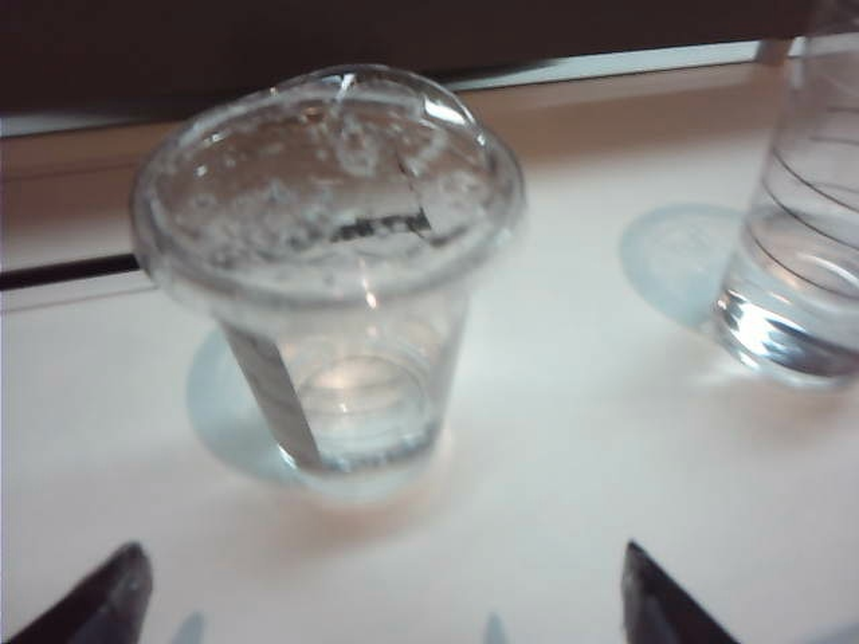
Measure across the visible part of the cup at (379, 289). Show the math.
Real size ≈ 12.8 cm
Opposite edges: (252, 96), (449, 395)
Size in the image = √((449 - 252)² + (395 - 96)²) = 358 px
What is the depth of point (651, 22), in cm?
41.8
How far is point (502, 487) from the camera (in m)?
0.21
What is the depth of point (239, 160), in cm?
16.1
